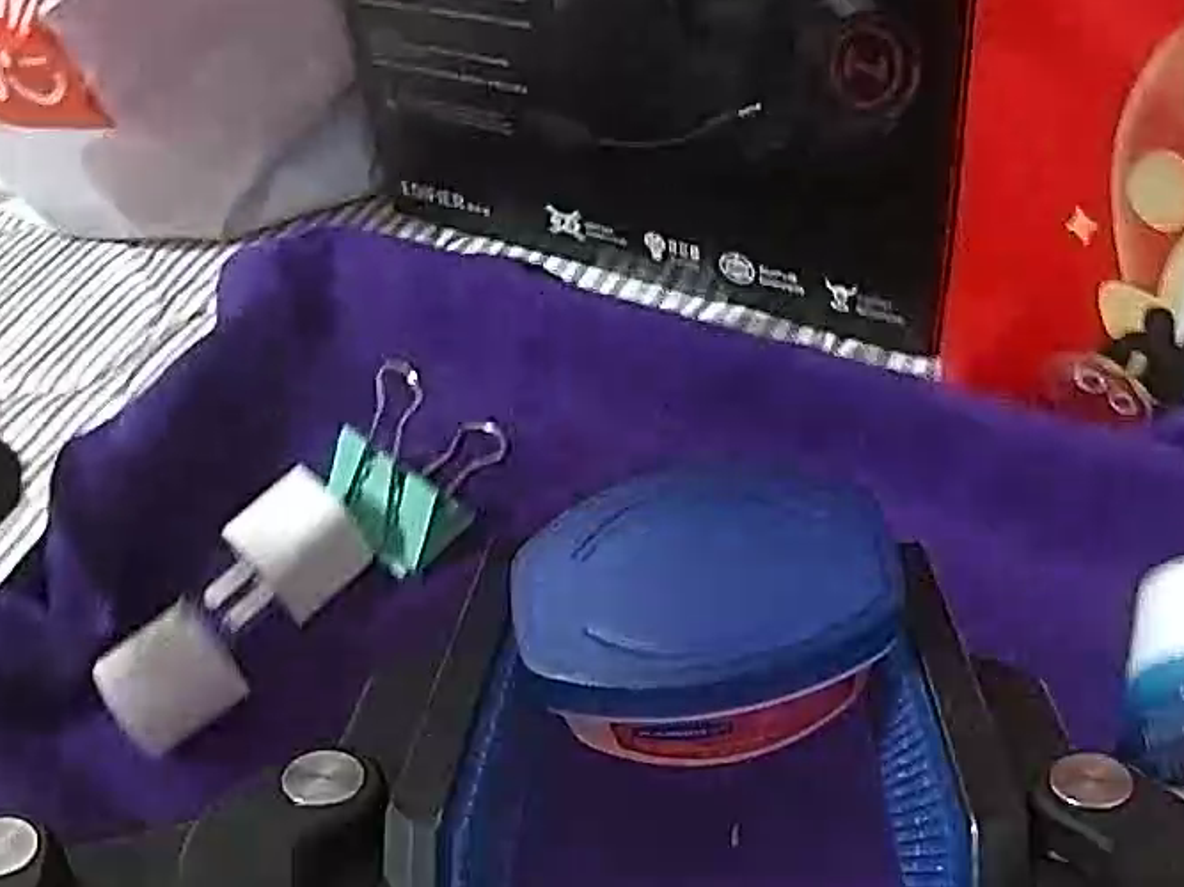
Q: Would the left-right distance between the blue oval lid and the green binder clip start shrinking if the blue oval lid rolled toward the left of the picture?
A: no
B: yes
A: B: yes
Q: If the image were rotated 90 degrees counterclockwise, would the green binder clip be below or above the blue oval lid?
A: above
B: below
A: B: below
Q: With focus locked on the green binder clip, does the blue oval lid sit in front of the focus or behind the focus?
A: behind the focus
B: in front of the focus
A: B: in front of the focus
Q: Would the lens need a shorter focus distance for the green binder clip than for the blue oval lid?
A: no
B: yes
A: A: no
